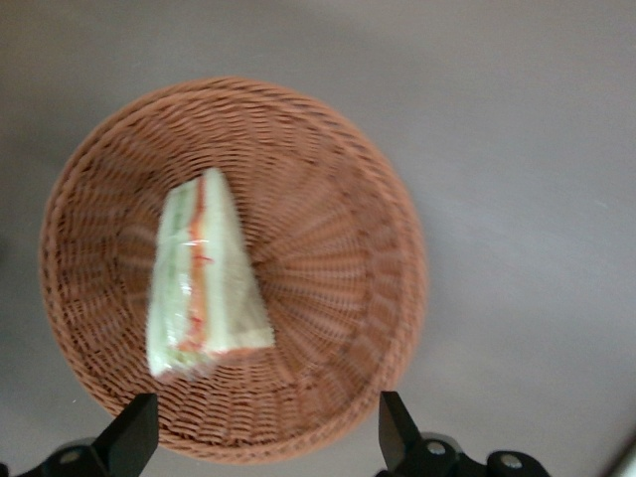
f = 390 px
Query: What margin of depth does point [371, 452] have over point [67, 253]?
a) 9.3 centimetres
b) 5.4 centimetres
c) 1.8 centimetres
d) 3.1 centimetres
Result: b
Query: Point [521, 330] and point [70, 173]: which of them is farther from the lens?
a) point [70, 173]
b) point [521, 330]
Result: b
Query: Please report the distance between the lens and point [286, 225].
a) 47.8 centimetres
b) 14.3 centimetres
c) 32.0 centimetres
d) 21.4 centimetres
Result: c
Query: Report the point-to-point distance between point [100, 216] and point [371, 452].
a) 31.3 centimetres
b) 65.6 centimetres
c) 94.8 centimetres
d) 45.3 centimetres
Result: a
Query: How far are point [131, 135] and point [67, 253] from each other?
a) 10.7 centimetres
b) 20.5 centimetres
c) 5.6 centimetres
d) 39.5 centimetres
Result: a
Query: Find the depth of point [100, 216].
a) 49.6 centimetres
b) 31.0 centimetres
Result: b
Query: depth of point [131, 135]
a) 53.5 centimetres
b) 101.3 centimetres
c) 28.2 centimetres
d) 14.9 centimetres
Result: c
